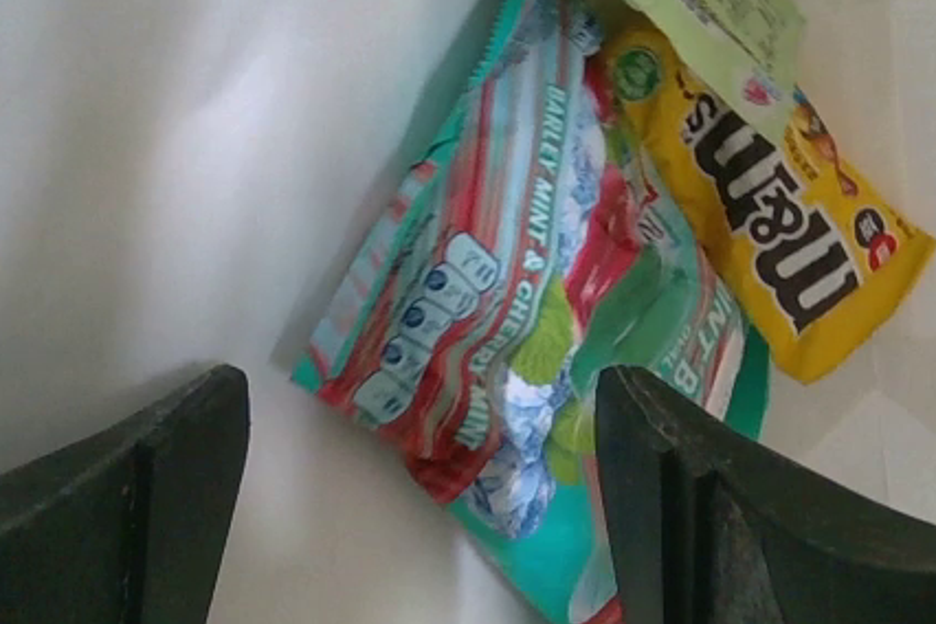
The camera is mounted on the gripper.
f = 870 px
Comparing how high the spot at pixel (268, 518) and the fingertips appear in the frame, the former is lower.
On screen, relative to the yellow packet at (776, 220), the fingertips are lower.
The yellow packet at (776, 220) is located 131 mm from the end effector's fingertips.
